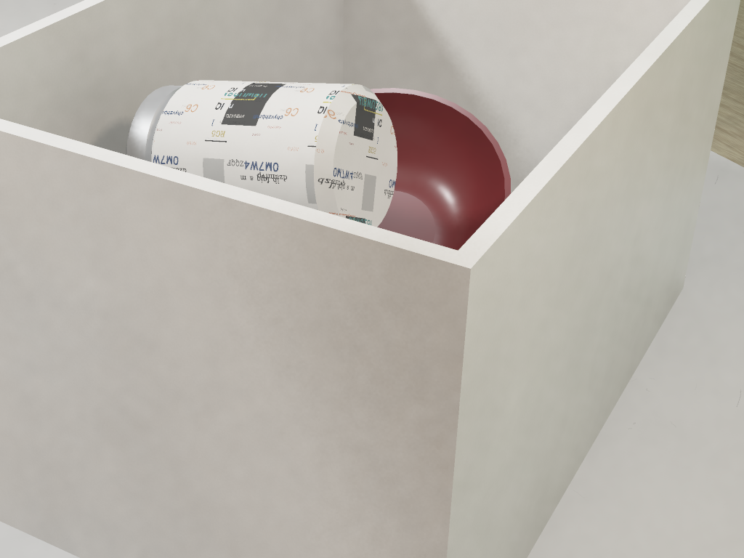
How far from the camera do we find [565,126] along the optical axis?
751mm

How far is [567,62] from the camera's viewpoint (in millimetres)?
730

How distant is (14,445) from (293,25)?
324 millimetres

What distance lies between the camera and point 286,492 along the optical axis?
46.5 centimetres

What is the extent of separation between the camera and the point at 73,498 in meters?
0.539

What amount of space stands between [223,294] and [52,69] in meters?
0.184

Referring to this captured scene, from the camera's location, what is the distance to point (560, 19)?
28.32 inches

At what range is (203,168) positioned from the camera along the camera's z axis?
0.530 metres

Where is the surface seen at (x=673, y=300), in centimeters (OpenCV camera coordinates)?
(19.2, 1.4, 75.4)

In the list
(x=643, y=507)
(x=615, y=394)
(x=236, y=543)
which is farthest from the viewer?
(x=615, y=394)

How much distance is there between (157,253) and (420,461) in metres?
0.123

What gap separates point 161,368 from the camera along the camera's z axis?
0.466 meters

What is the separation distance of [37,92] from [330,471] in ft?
0.760

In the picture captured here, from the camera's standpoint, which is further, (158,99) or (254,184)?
(158,99)

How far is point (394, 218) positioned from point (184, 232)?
219 mm

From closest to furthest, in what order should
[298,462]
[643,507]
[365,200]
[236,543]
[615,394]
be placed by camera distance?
[298,462] → [236,543] → [365,200] → [643,507] → [615,394]

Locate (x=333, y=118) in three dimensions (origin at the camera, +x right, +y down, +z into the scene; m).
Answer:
(-0.017, -0.069, 0.508)

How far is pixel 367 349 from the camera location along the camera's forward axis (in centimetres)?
40.9

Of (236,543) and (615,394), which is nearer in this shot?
(236,543)

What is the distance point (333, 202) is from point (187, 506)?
5.63 inches

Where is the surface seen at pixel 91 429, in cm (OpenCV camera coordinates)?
(-12.0, 6.4, 50.7)

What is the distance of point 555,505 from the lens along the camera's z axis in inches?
23.41
